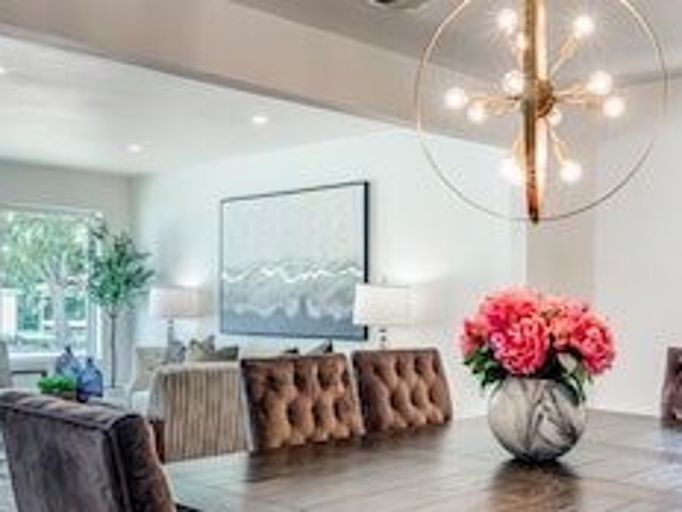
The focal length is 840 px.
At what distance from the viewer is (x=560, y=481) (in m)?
2.17

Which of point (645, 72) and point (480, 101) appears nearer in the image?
point (480, 101)

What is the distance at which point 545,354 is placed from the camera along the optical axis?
2344 millimetres

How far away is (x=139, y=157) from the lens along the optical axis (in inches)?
311

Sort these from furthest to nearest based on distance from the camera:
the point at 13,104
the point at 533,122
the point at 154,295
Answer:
the point at 154,295
the point at 13,104
the point at 533,122

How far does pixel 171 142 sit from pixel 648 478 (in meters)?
5.59

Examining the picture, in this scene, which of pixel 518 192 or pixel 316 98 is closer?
pixel 316 98

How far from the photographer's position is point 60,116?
6.16 m

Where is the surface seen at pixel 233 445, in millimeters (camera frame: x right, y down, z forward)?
(-677, 1219, 5359)

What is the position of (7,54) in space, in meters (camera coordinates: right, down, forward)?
(-1.74, -1.05, 4.56)

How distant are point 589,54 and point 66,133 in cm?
422

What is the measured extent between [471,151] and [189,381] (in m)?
2.39

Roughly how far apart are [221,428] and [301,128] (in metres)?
2.37

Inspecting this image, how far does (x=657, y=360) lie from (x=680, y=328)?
0.23m

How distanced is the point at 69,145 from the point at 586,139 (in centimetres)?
440

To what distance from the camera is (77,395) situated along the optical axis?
20.5 ft

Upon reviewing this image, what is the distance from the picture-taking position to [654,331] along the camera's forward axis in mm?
4842

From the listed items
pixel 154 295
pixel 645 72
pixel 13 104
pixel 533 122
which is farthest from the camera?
pixel 154 295

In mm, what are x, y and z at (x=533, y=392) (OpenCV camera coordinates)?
(548, 390, 2353)

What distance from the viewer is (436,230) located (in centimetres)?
606

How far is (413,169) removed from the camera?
626 cm

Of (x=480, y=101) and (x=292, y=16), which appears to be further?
(x=292, y=16)

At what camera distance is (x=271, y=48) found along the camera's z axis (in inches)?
151
